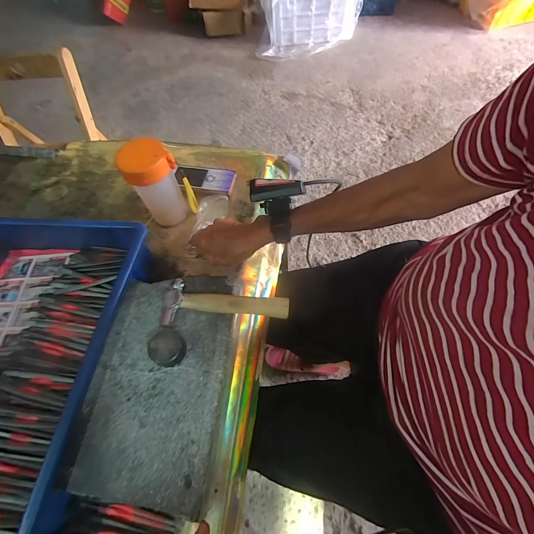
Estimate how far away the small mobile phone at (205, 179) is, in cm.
53.7
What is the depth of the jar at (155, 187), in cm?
44.8
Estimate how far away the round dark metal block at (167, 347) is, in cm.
33.1
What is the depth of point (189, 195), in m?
0.466
